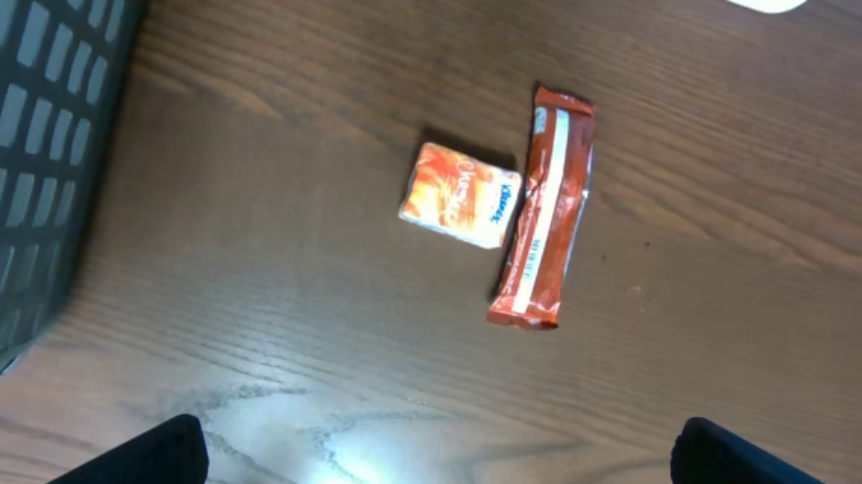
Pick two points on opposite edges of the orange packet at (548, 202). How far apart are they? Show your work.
True span ≈ 17.2 cm
Opposite edges: (522, 326), (572, 96)
Span in pixels = √((572 − 522)² + (326 − 96)²) = 235 px
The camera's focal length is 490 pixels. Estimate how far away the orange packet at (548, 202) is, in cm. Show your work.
Depth = focal length × true span ÷ span in pixels = 490 × 17.2 ÷ 235 = 35.9 cm
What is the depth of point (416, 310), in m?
0.365
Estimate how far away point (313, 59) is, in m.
0.344
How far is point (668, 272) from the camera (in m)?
0.391
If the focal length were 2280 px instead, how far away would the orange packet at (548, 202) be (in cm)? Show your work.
Depth = focal length × true span ÷ span in pixels = 2280 × 17.2 ÷ 235 = 166.9 cm
